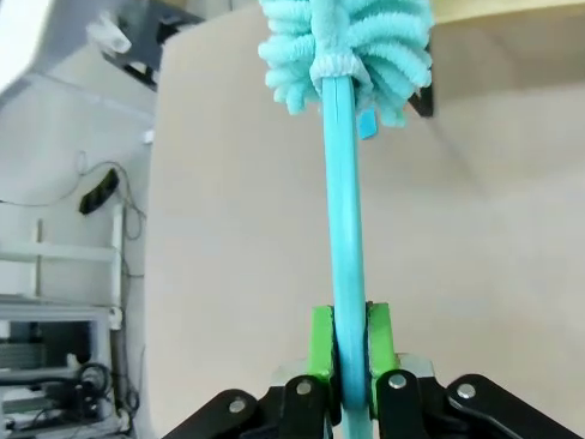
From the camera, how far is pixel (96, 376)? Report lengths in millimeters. 1729
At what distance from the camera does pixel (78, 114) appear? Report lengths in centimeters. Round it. 246
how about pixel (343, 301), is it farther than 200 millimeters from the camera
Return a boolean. False
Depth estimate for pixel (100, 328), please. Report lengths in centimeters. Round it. 183
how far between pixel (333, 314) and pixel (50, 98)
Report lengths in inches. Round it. 129
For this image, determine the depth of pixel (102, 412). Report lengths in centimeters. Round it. 174
